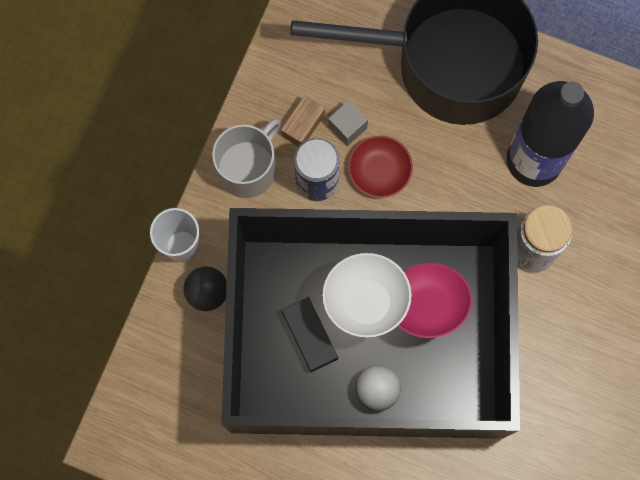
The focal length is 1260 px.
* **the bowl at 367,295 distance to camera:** 181 centimetres
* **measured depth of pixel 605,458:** 185 centimetres
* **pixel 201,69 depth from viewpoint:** 297 centimetres
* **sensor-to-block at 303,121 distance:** 193 centimetres
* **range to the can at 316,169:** 182 centimetres
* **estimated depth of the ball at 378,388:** 180 centimetres
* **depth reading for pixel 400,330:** 189 centimetres
